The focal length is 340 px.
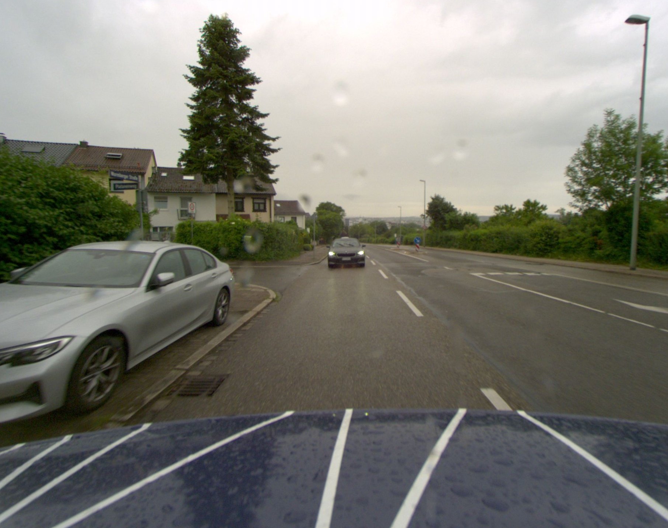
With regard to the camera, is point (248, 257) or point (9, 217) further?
point (248, 257)

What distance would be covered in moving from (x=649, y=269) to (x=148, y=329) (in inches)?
749

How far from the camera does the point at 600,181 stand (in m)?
15.0

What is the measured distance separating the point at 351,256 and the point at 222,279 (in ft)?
34.6

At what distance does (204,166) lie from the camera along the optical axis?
24752mm

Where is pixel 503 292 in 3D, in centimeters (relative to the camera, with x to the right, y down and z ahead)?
(474, 77, 922)

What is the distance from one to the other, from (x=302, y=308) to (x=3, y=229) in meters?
5.87

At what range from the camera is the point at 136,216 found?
32.6 ft

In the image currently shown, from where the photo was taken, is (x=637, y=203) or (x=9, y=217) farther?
(x=637, y=203)

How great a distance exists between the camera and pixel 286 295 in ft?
32.7

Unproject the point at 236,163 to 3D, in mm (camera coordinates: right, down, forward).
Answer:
(-7304, -7537, 25089)

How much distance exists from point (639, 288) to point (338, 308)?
934 centimetres

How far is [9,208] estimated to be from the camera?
6.36m

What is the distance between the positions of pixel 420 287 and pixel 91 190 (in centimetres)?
939

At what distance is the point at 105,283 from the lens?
509 centimetres

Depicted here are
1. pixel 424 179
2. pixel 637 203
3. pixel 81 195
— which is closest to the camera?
pixel 81 195

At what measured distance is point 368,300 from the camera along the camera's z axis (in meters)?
8.76

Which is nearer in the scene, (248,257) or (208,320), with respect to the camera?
(208,320)

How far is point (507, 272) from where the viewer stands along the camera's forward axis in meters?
14.0

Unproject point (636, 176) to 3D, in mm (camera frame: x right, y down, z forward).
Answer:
(14032, -4030, 14628)

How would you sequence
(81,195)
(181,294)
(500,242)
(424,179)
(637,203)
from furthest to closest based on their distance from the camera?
1. (424,179)
2. (500,242)
3. (637,203)
4. (81,195)
5. (181,294)

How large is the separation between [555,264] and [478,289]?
11638mm

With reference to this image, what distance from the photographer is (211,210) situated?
109 ft
